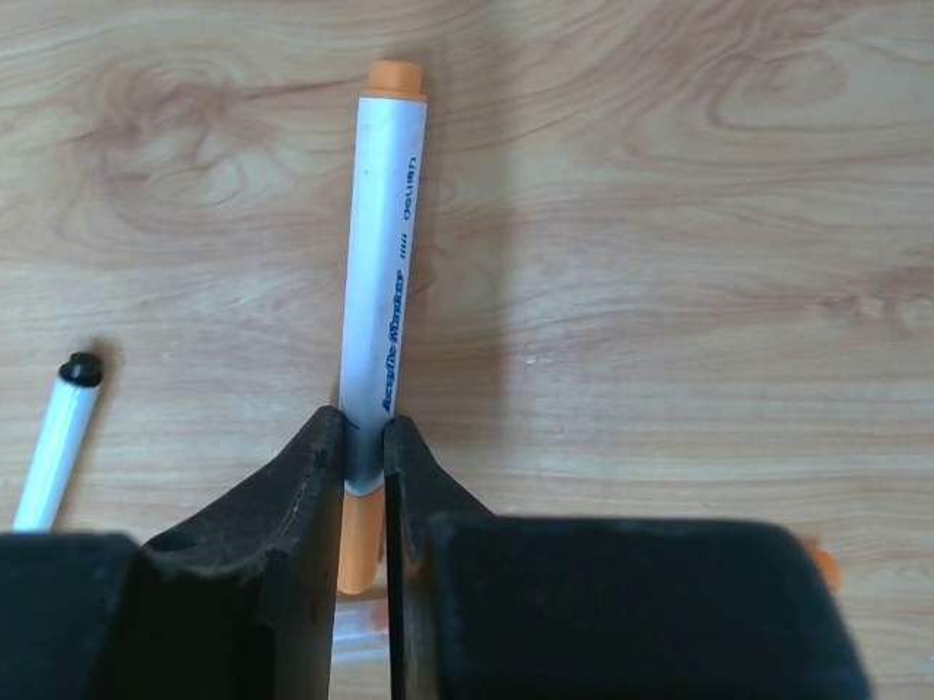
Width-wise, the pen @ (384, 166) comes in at 1.3cm.
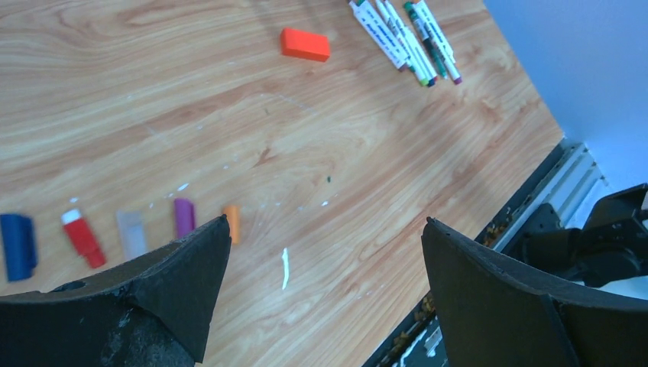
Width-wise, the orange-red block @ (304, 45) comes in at 2.9cm.
